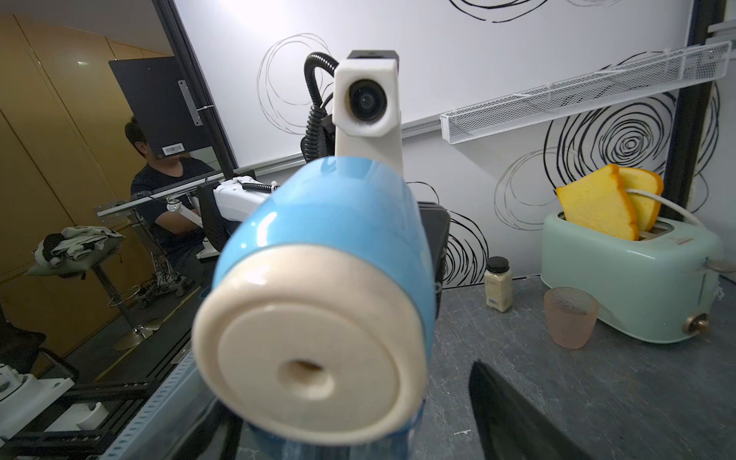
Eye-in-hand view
How much further away from here is point x=413, y=35 than point x=585, y=339? (Unit: centimetres) Answer in JSON. Answer: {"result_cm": 10.3}
For this image, determine the depth of point x=510, y=87. (Unit: centimetres) Answer in JSON. Answer: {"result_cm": 55.4}
point x=347, y=121 or point x=304, y=170 nearer to camera
Answer in JSON. Answer: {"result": "point x=304, y=170"}
Is point x=539, y=143 in excess of 100 cm from the lens? Answer in JSON. Answer: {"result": false}
I'd like the distance from the camera to point x=371, y=125. (Unit: centimetres) Answer in JSON. Answer: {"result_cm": 14.1}
